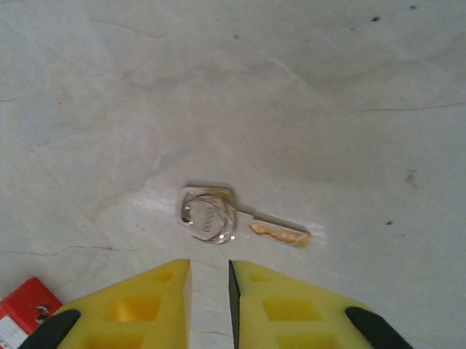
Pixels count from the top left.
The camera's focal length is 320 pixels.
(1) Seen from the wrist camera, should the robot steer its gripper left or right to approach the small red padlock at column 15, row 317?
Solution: left
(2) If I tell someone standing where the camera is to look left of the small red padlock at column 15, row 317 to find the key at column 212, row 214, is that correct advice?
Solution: no
